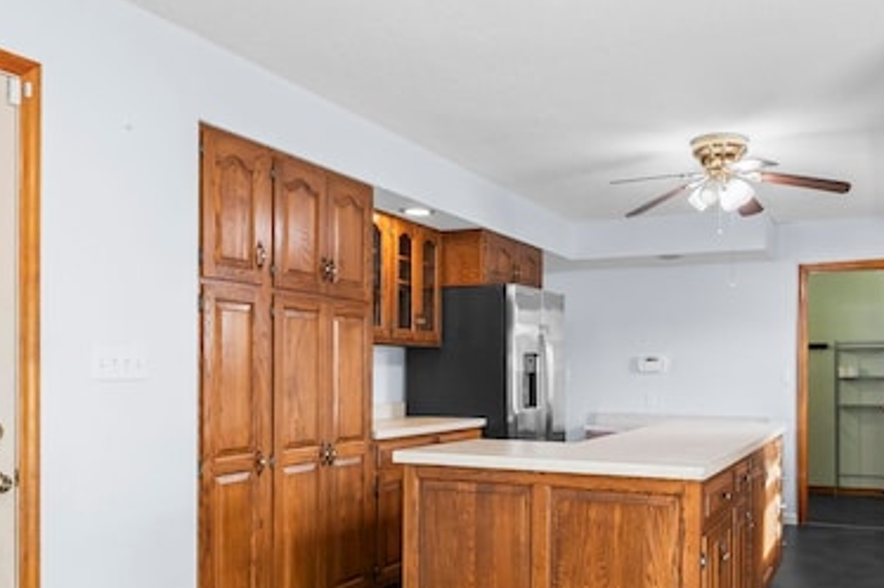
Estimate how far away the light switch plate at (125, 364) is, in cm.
271.7
